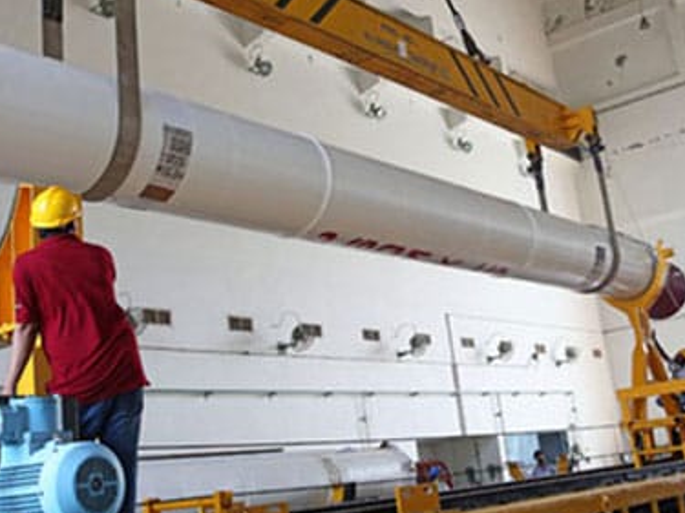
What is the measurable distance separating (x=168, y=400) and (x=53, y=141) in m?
5.22

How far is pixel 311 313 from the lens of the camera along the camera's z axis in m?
10.6

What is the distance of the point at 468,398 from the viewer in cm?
1285

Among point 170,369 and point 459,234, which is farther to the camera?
point 170,369

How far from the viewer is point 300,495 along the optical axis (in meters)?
8.08

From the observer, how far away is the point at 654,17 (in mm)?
17057

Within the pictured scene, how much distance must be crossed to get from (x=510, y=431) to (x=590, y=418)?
9.67ft

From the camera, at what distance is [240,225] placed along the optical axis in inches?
187

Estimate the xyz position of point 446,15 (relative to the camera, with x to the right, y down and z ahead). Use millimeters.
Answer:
(1678, -3889, 14746)

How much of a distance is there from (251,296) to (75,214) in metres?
6.50

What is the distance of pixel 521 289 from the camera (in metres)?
15.0

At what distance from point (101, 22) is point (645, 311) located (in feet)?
19.6

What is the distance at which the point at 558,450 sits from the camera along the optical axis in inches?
589

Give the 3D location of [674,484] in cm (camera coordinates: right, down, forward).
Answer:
(199, 136, 566)

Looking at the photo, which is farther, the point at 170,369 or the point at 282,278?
the point at 282,278

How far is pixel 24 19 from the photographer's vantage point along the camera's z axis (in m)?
8.37

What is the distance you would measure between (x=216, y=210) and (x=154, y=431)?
4372mm

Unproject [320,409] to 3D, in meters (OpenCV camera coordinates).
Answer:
(-0.25, 1.69, 10.29)

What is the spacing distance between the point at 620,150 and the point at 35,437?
53.2ft

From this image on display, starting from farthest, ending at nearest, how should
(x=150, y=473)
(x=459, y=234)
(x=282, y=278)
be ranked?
(x=282, y=278) → (x=150, y=473) → (x=459, y=234)

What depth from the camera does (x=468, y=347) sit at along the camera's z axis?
13156 millimetres

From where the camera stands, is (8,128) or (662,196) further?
(662,196)

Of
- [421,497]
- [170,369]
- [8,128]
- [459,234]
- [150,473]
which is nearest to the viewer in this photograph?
[8,128]
